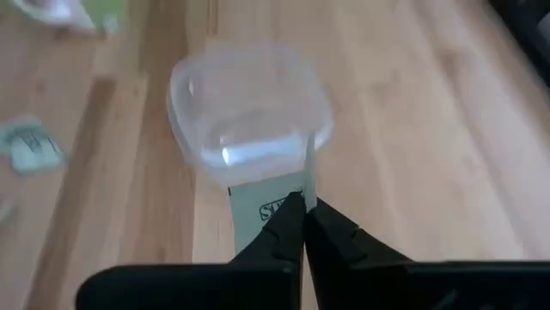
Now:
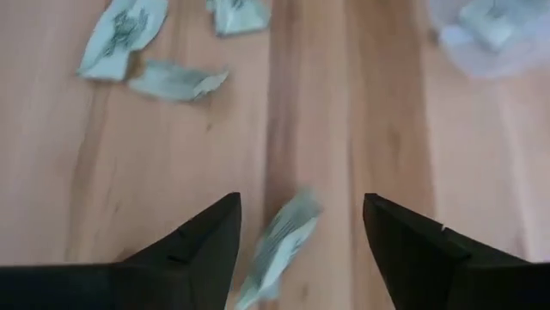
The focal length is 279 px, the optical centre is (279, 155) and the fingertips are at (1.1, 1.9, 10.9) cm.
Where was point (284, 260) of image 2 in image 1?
out of view
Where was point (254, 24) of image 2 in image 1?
[51, 161]
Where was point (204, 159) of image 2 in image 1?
out of view
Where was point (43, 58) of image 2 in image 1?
out of view
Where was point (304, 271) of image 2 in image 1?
out of view
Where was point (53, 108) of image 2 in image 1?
out of view
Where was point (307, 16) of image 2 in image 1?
[102, 151]
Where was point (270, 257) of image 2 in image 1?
out of view
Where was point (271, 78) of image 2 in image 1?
[56, 207]
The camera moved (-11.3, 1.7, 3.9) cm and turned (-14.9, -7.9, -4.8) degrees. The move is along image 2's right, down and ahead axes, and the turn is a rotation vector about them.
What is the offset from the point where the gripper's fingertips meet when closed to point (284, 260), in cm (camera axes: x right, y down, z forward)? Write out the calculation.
In image 1: out of view, so can't triangulate
Estimated depth ≈ 12.7 cm
Right of the camera = (x − centre x) × depth / focal length = (284 − 279) × 12.7 / 279 = 0.2 cm
Down from the camera = (y − centre y) × depth / focal length = (260 − 155) × 12.7 / 279 = 4.8 cm
From the fingertips = (right, down, depth) − fingertips = (0.2, 4.8, 12.7) − (1.1, 1.9, 10.9) = (-0.9, 2.9, 1.8) cm
Between the fingers? no
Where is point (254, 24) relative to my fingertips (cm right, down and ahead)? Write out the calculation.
In image 1: (51, 161)
Lens distortion: small
With the camera's turn undone = (51, 161) rotated by (14.9, 7.9, 4.8) degrees = (106, 73)
Disparity in x = 106 − 254 = -148 px
Pixels from centre = 106 − 279 = -173 px
Depth = (focal length × move right − pixels from centre × move ahead) / disparity = (279 × (-11.3) − (-173) × 3.9) / (-148) = (-3152.7 − (-674.7)) / (-148) = -2478 / (-148) = 16.7 cm
Right of the camera = (x − centre x) × depth / focal length = (254 − 279) × 16.7 / 279 = -1.5 cm
Down from the camera = (y − centre y) × depth / focal length = (24 − 155) × 16.7 / 279 = -7.8 cm
From the fingertips = (right, down, depth) − fingertips = (-1.5, -7.8, 16.7) − (1.1, 1.9, 10.9) = (-2.6, -9.7, 5.8) cm
Between the fingers? no
